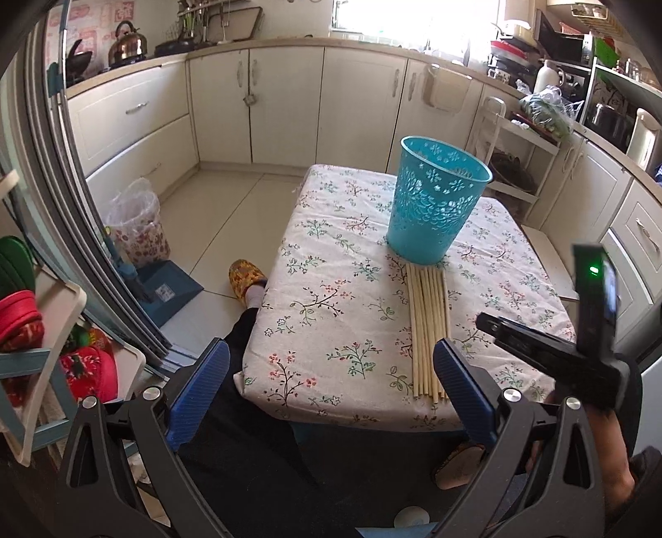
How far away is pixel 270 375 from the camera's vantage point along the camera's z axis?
0.230 metres

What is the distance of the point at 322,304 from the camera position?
29.9 centimetres

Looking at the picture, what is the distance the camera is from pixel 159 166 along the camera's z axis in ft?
3.270

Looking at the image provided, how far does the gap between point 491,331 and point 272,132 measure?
1300 millimetres

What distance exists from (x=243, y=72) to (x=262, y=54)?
0.136m

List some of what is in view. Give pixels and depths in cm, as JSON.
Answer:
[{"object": "perforated turquoise plastic basket", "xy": [435, 207], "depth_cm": 28.7}, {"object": "matt floral cloth", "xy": [331, 315], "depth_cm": 28.9}]

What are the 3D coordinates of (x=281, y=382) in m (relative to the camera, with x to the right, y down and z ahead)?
(-0.047, 0.110, 0.226)

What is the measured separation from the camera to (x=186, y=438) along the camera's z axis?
0.061 m

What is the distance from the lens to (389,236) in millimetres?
385

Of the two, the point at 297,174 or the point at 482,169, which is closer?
the point at 482,169

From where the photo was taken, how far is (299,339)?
0.262 m

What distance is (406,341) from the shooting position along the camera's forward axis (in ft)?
0.894

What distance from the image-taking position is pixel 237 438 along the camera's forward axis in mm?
207

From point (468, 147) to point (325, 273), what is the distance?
3.747ft

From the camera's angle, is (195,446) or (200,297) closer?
(195,446)

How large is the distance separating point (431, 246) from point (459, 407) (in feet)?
0.937

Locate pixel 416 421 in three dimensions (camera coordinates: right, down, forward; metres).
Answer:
(0.088, 0.155, 0.213)

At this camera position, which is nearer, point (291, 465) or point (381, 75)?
point (291, 465)
